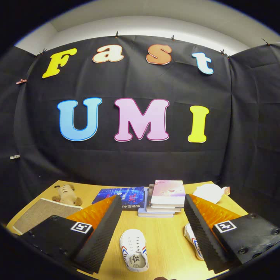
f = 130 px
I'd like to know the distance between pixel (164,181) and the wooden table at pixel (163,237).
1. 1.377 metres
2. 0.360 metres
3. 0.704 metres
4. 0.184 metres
2
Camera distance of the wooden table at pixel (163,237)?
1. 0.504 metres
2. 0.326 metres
2
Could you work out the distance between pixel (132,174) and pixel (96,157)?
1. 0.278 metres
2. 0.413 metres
1
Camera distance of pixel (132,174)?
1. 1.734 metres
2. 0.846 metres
2
